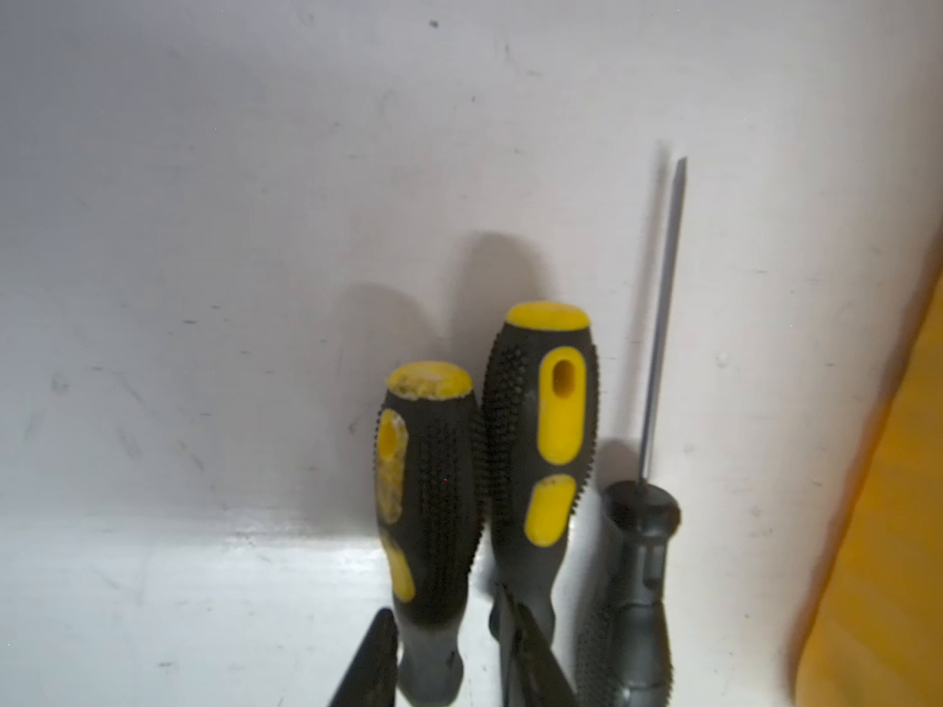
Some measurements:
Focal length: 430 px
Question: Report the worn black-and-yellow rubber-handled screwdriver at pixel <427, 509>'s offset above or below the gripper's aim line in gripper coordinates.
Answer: Up 1.0 inches.

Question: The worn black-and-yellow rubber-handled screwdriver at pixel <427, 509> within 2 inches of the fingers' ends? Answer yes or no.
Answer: Yes.

